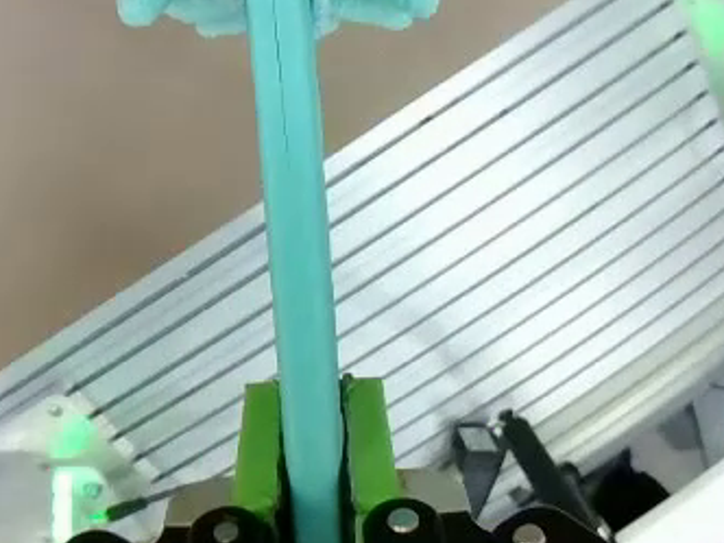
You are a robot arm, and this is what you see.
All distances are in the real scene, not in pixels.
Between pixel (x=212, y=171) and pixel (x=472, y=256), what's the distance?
about 11.5 inches
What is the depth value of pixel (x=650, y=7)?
about 23.2 inches
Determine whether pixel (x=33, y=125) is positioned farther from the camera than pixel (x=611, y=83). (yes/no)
no
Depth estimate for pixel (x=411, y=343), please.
about 26.5 inches
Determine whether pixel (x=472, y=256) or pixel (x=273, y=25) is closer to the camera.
pixel (x=273, y=25)
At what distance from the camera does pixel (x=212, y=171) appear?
about 16.3 inches
